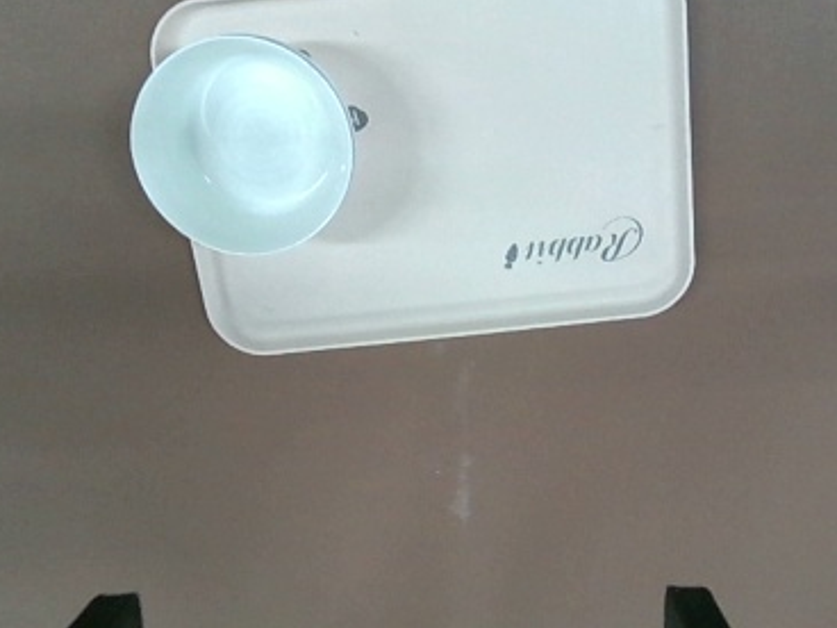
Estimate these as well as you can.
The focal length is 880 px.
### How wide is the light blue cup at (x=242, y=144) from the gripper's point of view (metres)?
About 0.120 metres, judging by the image.

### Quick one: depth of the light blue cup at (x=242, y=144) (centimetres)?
Depth: 51.5 centimetres.

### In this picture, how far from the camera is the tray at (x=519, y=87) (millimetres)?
The tray at (x=519, y=87) sits about 519 millimetres away.

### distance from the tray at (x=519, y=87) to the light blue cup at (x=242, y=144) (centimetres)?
That's roughly 16.6 centimetres.

